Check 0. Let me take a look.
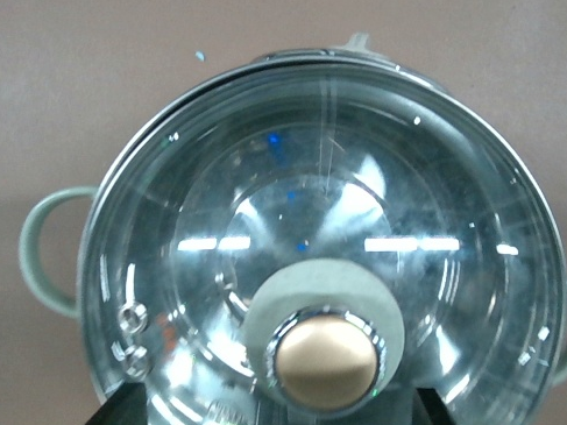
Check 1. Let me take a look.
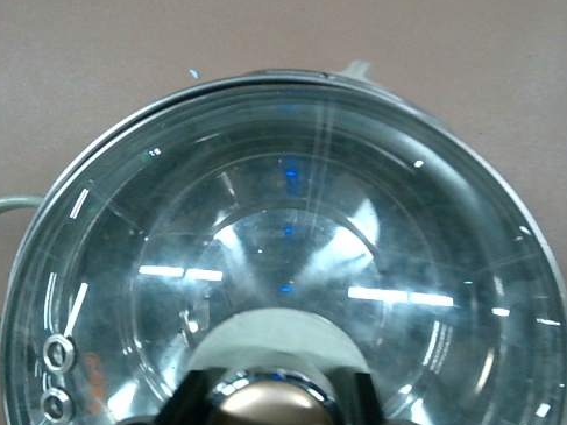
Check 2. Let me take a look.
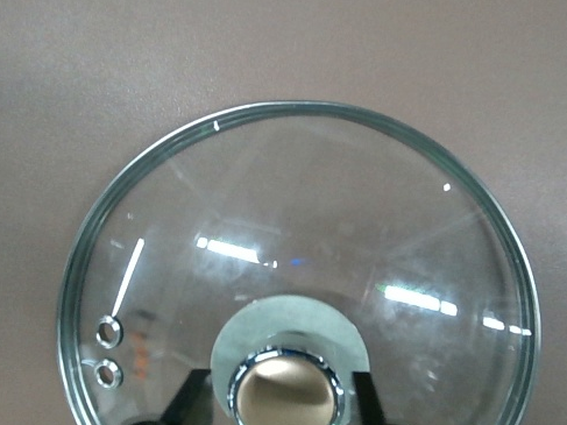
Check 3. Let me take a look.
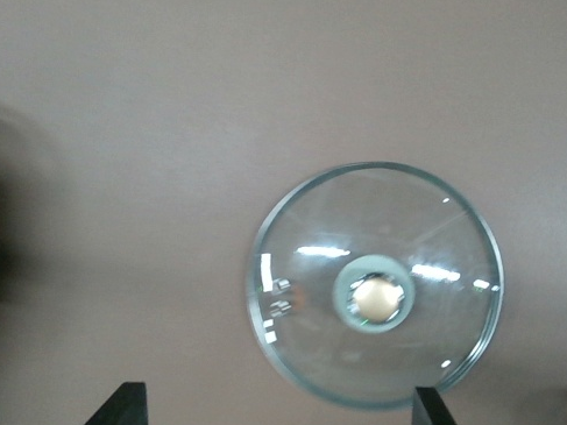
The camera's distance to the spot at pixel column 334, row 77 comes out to 17.0 in.
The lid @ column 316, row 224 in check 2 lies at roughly 8.6 in from the camera.
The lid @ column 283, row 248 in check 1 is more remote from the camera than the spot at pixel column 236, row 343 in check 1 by 2.4 in.
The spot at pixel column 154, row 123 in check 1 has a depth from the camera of 7.4 in.
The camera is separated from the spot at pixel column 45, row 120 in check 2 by 8.9 in.
